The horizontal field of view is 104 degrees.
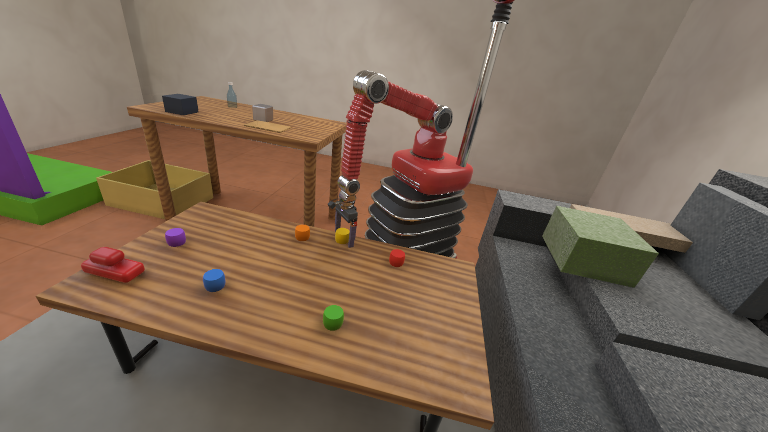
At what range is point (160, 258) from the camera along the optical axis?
116.1 centimetres

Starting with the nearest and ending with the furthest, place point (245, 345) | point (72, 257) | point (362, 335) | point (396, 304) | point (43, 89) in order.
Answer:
point (245, 345) → point (362, 335) → point (396, 304) → point (72, 257) → point (43, 89)

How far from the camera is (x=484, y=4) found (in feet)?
9.343

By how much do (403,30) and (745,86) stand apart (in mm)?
2599

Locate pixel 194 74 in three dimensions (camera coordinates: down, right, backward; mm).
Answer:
(-1730, -2317, -3689)

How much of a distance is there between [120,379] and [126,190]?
4.772 feet

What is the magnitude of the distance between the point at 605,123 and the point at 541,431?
3314 millimetres

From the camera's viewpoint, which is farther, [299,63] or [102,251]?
[299,63]

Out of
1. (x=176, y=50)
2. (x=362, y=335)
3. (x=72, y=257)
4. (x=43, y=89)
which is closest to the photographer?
(x=362, y=335)

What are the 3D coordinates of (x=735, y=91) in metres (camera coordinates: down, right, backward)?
(-0.789, 2.226, -1.910)

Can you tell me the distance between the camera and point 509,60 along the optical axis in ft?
9.882

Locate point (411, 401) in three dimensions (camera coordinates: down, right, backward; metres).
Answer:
(0.506, 0.075, -0.823)

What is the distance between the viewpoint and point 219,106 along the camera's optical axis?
204.0 cm

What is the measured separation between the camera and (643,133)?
2.664 meters

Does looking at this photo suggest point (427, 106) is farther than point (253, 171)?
No

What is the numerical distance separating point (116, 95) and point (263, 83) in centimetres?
163.1

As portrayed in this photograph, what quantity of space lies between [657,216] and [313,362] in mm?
2748

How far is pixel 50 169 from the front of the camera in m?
2.231

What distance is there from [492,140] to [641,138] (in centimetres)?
129.1

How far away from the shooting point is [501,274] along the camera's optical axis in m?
1.438

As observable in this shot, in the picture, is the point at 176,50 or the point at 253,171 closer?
the point at 253,171

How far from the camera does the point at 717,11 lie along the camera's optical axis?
2.171m

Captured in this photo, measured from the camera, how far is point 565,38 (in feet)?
9.347
